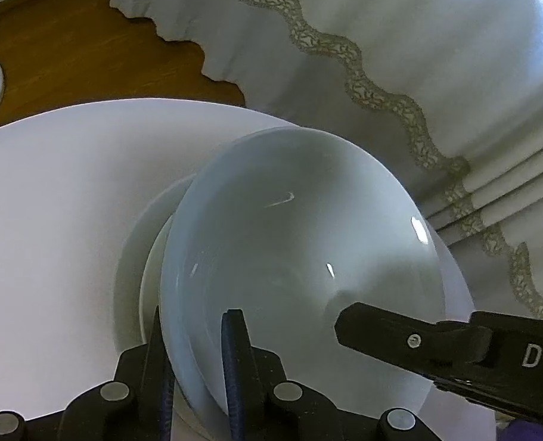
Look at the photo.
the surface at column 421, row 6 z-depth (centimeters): 77.4
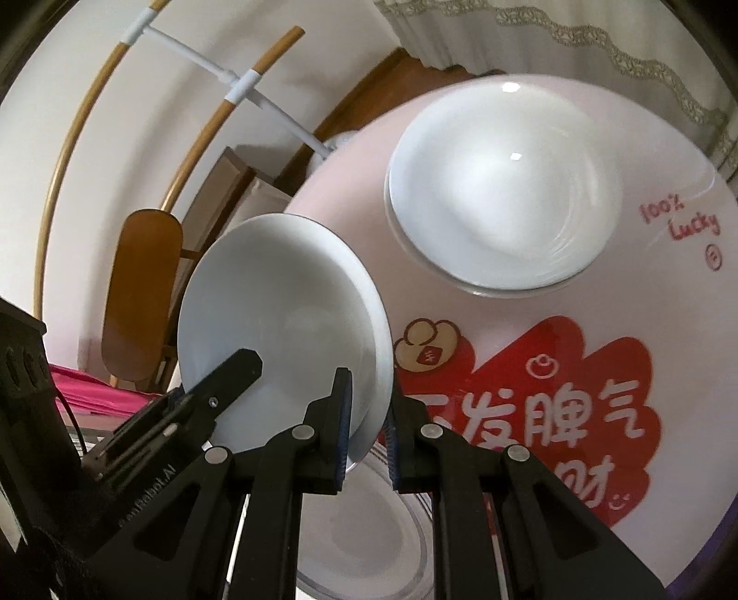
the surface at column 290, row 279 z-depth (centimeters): 14.2
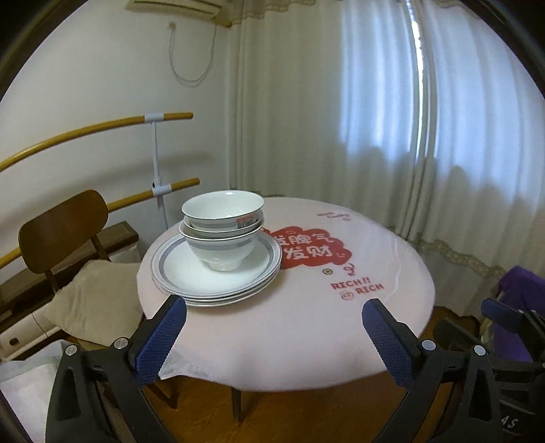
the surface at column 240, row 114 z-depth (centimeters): 146.7
